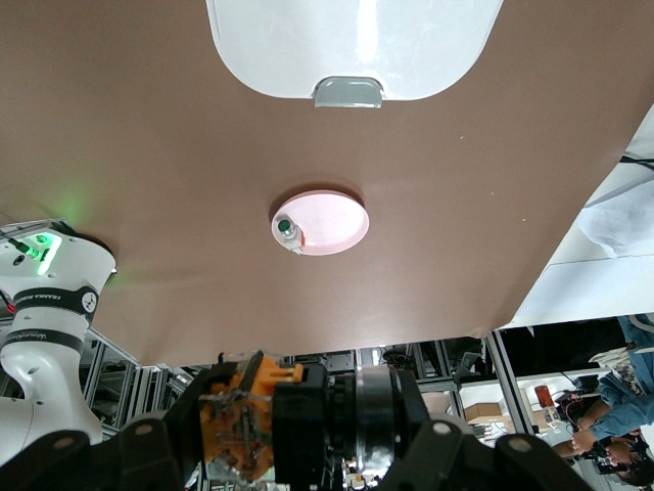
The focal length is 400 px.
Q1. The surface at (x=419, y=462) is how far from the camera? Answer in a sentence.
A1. Along the camera's viewing axis, the surface at (x=419, y=462) is 91 millimeters out.

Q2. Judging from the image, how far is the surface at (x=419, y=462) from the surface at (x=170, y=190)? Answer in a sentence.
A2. Measured in 3D, the distance from the surface at (x=419, y=462) to the surface at (x=170, y=190) is 658 millimeters.

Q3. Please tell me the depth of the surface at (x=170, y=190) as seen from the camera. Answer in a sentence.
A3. The distance between the camera and the surface at (x=170, y=190) comes out to 663 millimeters.

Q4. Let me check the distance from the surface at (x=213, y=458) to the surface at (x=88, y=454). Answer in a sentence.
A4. Between the surface at (x=213, y=458) and the surface at (x=88, y=454), the distance is 38 millimeters.

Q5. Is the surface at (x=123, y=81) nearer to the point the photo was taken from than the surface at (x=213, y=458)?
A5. nope

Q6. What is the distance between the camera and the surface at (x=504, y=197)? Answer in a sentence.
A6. The distance between the camera and the surface at (x=504, y=197) comes out to 742 millimeters.

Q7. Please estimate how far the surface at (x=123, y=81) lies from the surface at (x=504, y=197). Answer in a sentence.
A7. The estimated distance from the surface at (x=504, y=197) to the surface at (x=123, y=81) is 650 millimeters.

